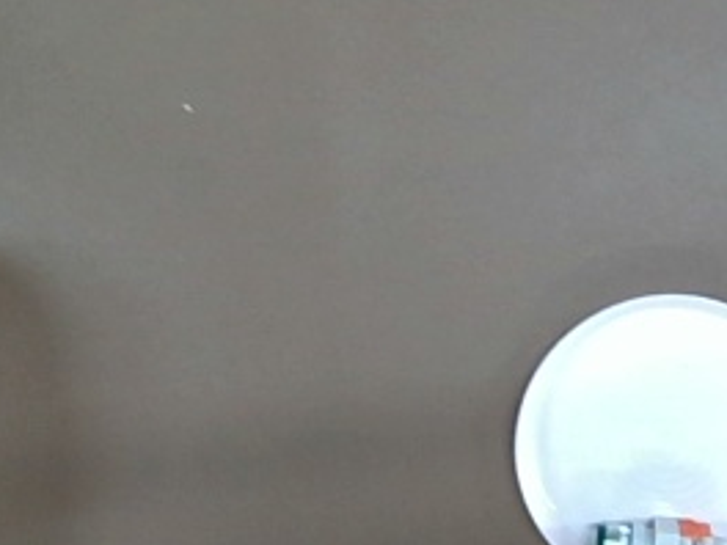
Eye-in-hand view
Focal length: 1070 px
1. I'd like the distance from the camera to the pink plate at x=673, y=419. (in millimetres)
622
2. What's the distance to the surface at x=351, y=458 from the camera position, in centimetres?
67
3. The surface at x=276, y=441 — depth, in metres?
0.68
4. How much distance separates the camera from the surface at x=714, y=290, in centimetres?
62
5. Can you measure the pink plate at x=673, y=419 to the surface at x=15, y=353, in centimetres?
42
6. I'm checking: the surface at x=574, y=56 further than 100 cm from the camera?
no
